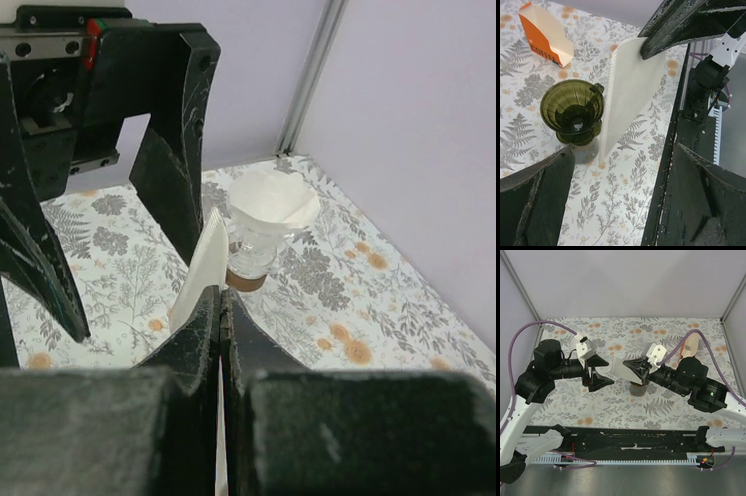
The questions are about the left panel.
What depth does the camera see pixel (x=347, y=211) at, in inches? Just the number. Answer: 34.9
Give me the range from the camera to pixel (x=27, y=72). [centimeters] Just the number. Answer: 15.9
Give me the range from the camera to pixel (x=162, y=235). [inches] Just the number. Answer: 28.2
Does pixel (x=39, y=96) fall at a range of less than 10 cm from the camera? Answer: No
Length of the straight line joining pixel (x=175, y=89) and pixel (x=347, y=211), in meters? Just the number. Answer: 0.736
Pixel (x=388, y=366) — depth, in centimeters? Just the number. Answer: 64.6
